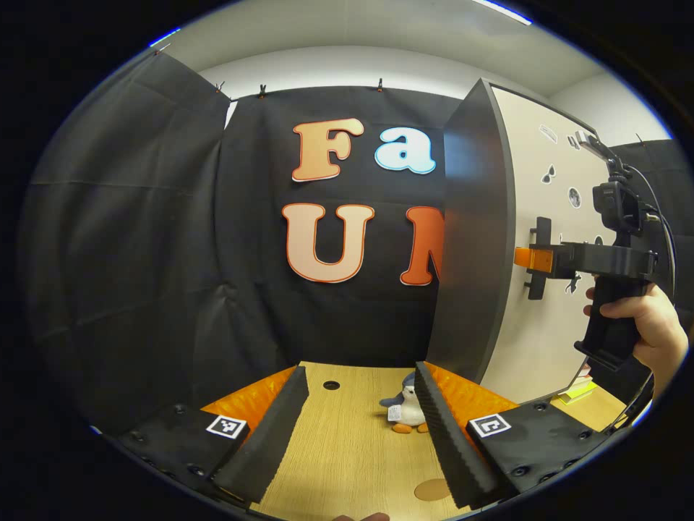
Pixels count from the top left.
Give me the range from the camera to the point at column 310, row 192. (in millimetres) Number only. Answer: 785
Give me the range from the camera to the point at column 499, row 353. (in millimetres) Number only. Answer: 311
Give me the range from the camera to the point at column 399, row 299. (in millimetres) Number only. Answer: 783
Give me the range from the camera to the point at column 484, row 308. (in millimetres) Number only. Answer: 352
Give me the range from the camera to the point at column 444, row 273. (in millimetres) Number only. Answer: 609
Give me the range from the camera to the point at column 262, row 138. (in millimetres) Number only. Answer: 774
